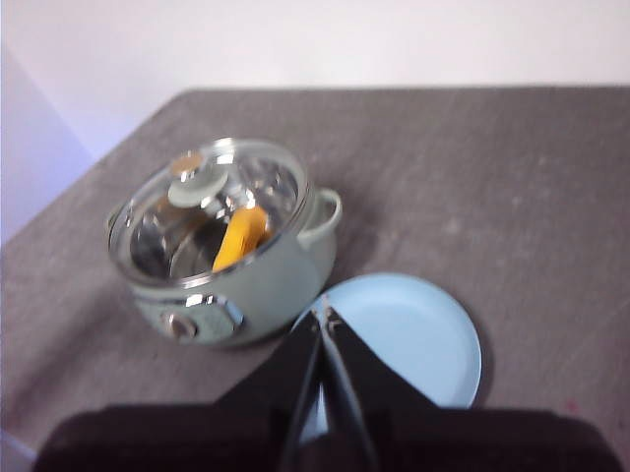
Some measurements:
the yellow-orange corn near (241, 239) sideways distance from gripper (inches): left: 3.8
remaining stroke from the jaw tips to the yellow-orange corn near (241, 239) (inches): 14.8
